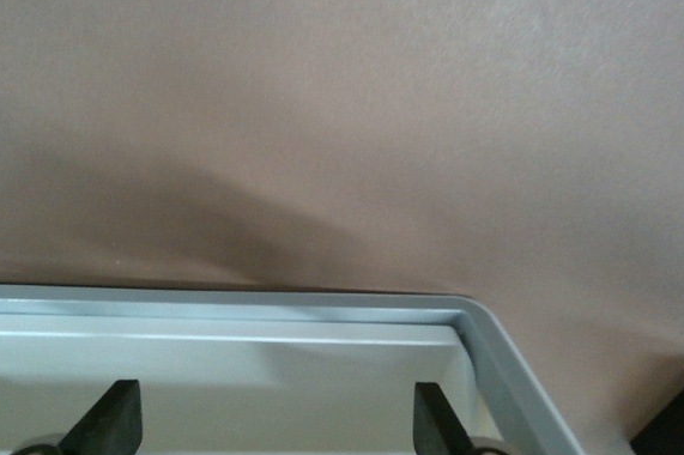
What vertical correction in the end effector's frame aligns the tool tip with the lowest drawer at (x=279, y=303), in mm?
27 mm up
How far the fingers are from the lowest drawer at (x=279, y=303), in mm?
51 mm
